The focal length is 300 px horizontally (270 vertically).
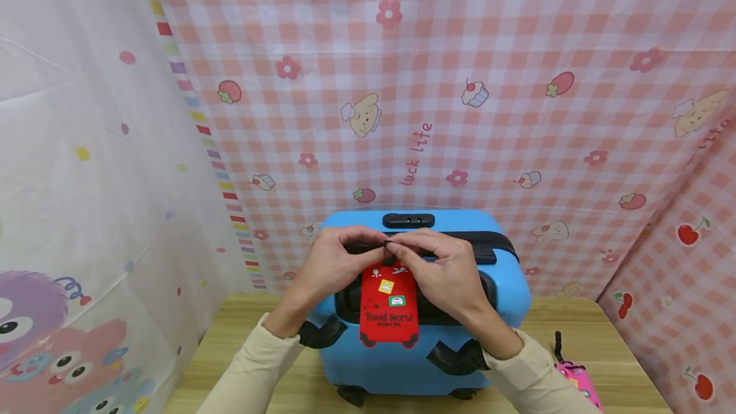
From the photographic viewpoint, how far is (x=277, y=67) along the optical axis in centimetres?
43.9

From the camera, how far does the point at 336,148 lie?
525mm

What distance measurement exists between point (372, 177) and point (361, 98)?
169 mm

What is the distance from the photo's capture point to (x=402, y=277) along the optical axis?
370 millimetres

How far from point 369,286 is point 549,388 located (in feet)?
0.681

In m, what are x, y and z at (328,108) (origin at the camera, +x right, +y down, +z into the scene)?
(-0.063, -0.175, 0.475)

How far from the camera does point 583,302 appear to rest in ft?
2.500

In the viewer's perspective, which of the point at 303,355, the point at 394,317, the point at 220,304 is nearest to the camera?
the point at 394,317

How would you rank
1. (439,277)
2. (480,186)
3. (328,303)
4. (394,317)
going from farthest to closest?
(480,186) → (328,303) → (394,317) → (439,277)

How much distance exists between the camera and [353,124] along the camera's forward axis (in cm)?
49.5

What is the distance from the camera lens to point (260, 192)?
60.0 centimetres

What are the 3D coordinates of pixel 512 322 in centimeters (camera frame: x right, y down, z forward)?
(18.3, 16.2, 37.4)

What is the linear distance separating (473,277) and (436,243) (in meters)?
0.053

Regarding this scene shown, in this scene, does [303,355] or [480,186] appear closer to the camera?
[480,186]

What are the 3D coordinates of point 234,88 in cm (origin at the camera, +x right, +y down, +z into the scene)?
(-20.6, -20.4, 46.2)

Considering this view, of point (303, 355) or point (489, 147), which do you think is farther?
point (303, 355)

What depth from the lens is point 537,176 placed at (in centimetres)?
55.4

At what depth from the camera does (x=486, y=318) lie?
29.6 cm

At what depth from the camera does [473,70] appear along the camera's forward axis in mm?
449

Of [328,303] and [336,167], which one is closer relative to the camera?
[328,303]

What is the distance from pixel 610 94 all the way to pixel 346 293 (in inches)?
19.93

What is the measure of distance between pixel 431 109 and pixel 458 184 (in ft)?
0.548

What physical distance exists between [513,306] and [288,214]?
45.8 centimetres
